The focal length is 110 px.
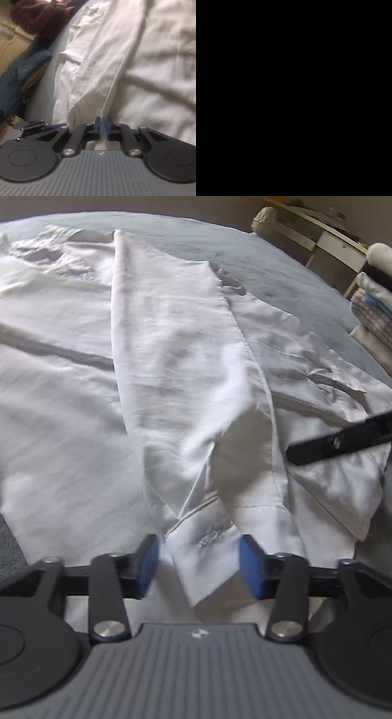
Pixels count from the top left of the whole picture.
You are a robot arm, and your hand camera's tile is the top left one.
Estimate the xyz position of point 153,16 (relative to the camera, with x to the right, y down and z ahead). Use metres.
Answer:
(0.108, -0.160, 0.158)

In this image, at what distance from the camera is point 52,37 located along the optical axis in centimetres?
83.9

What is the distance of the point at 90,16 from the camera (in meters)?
0.385

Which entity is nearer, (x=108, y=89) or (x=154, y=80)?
(x=154, y=80)

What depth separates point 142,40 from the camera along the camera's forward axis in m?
0.163

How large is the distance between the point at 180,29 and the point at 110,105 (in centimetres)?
16.3

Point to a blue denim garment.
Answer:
(16, 78)

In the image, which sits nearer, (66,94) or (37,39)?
(66,94)

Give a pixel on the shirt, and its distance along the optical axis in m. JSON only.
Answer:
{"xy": [160, 75], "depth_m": 0.129}

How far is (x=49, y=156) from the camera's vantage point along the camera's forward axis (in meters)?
0.052

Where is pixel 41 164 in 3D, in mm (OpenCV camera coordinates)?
(-29, 35, 46)

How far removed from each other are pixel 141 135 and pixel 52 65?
520 mm

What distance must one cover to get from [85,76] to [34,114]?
0.387 meters

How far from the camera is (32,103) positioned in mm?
576

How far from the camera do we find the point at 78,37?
368mm

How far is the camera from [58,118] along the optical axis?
0.937 feet

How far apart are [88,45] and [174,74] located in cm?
25.3

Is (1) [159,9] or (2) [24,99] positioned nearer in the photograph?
(1) [159,9]

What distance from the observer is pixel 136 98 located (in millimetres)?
150
